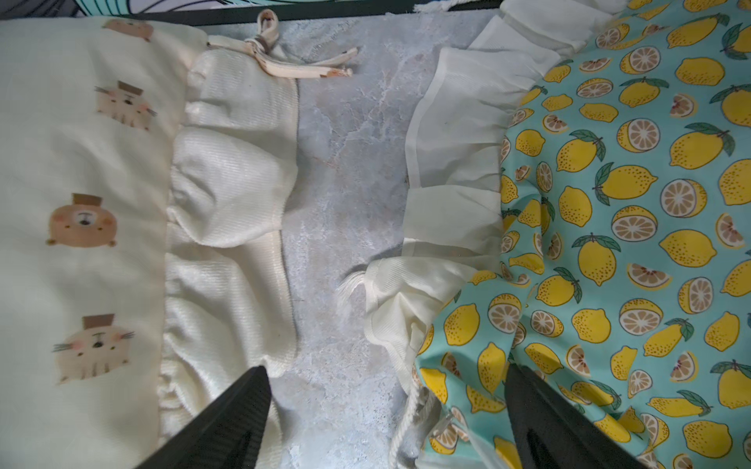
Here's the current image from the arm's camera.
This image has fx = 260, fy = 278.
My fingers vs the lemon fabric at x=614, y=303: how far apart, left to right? right: 14 cm
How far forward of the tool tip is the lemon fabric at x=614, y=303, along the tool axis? 6 cm
